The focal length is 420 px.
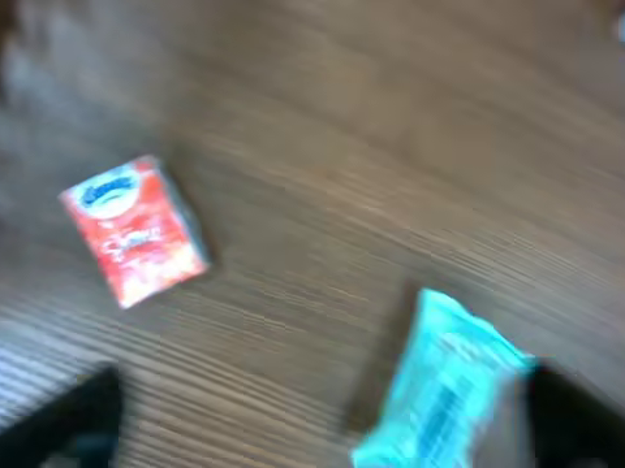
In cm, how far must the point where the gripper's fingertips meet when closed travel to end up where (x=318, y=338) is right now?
20.9

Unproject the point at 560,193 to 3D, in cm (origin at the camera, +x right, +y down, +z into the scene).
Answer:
(19.9, -3.3, 33.0)

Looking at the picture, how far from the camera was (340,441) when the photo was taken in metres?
0.306

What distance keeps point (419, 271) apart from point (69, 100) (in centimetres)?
26.1

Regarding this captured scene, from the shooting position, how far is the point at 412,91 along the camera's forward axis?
1.006 ft

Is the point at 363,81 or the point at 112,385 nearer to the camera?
the point at 112,385

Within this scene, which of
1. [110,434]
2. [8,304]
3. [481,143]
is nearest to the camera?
[110,434]

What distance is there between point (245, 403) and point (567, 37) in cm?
37.2

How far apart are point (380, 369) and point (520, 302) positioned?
4.88 inches

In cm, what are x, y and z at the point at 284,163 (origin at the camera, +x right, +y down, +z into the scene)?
(-1.9, -4.9, 29.3)

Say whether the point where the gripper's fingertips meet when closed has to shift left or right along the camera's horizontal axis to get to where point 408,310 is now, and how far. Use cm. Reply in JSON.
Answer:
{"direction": "right", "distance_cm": 6.8}

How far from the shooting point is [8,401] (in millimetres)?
270

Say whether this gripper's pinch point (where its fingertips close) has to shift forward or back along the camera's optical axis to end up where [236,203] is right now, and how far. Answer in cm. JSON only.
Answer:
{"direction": "forward", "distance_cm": 19.4}

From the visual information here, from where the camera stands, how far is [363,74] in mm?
300

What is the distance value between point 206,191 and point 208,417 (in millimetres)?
154

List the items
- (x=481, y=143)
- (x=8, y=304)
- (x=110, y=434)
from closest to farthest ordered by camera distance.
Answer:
(x=110, y=434)
(x=8, y=304)
(x=481, y=143)

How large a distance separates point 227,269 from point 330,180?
0.094 metres

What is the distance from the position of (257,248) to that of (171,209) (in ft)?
0.201

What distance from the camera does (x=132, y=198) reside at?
0.271 metres

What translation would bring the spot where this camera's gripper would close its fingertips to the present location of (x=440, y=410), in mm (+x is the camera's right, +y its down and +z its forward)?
(80, 80, 173)

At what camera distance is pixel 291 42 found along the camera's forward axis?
291 millimetres

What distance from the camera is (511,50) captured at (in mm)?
318

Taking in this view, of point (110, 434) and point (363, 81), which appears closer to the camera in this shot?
point (110, 434)

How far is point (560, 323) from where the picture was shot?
0.333 metres

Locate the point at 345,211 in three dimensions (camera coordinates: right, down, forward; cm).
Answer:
(2.4, -1.6, 30.1)

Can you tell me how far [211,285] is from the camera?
0.942 ft

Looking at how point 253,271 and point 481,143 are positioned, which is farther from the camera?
point 481,143
